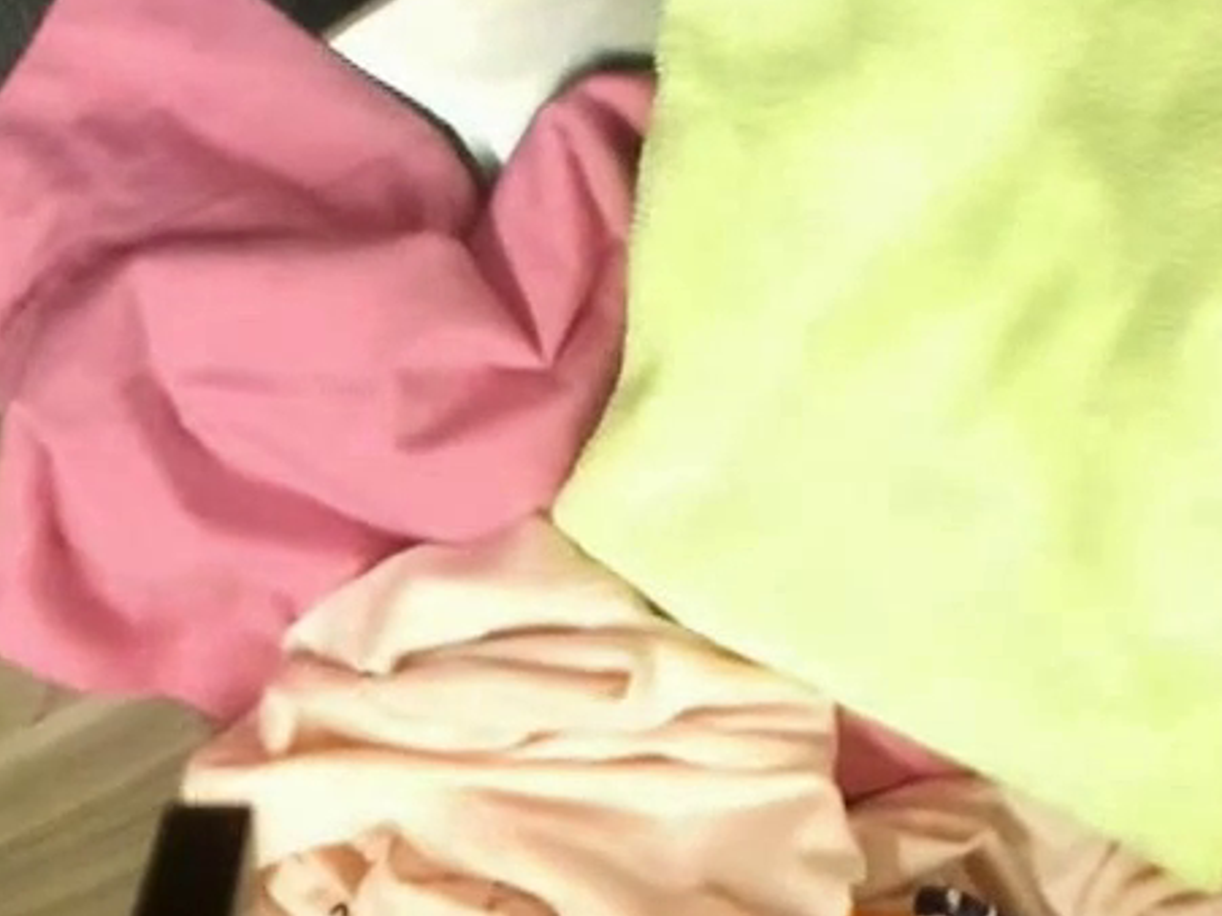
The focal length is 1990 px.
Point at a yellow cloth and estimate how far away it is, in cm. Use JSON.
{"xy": [1114, 348], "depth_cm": 38.3}
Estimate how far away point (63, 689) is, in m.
0.524
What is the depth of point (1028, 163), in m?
0.385
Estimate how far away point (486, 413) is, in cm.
42.0
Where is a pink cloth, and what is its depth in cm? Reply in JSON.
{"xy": [280, 348], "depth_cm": 41.5}
